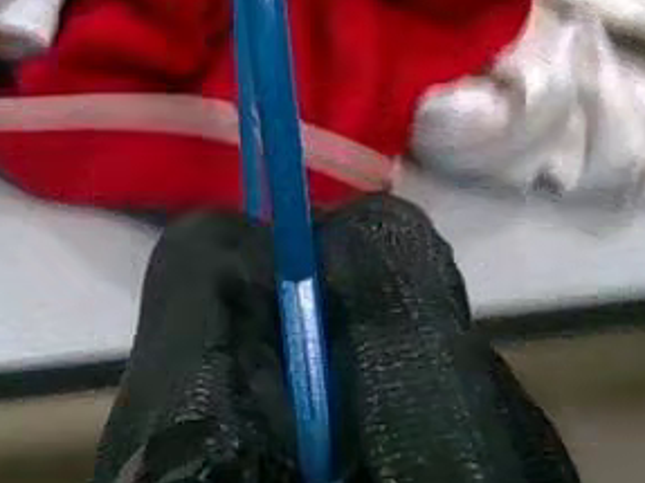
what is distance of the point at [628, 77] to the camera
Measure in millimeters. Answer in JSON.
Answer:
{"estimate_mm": 308}
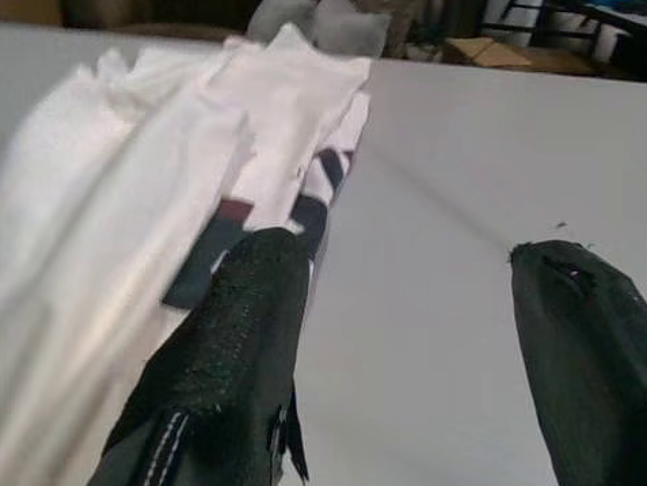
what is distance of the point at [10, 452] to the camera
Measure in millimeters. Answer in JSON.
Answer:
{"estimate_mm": 166}
